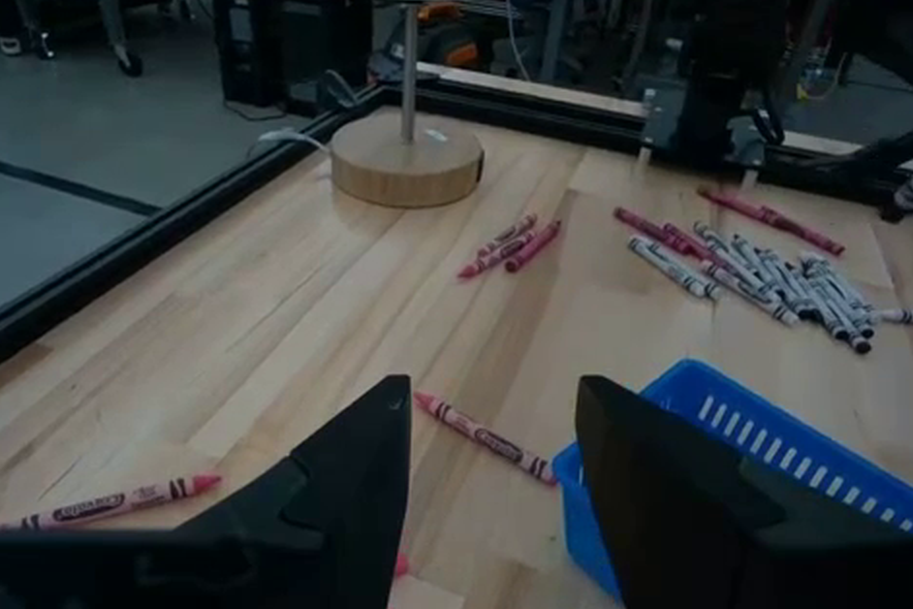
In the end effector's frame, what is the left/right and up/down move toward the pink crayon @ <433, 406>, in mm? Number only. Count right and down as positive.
[-19, 120]
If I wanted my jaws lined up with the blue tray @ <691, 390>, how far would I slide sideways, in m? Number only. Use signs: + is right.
0.111
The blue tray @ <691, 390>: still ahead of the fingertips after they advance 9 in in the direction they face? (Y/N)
N.
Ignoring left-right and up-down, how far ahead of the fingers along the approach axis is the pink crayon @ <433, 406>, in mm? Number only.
212
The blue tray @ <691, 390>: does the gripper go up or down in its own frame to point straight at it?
down
